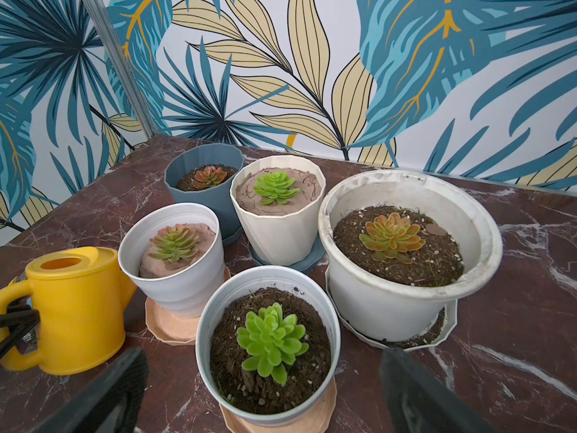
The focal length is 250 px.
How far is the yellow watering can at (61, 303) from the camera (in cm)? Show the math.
Physical size ≈ 13.9 cm
Opposite edges: (45, 255), (83, 370)
Size in the image = √((83 - 45)² + (370 - 255)²) = 121 px
Depth = focal length · physical size / size in the image = 250 · 13.9 / 121 = 28.7 cm
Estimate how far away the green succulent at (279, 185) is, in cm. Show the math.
Physical size ≈ 5.3 cm
Opposite edges: (260, 195), (294, 179)
Size in the image = √((294 - 260)² + (195 - 179)²) = 38 px
Depth = focal length · physical size / size in the image = 250 · 5.3 / 38 = 34.9 cm
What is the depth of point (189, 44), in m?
0.621
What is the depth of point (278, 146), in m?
0.689
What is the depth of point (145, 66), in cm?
72.3
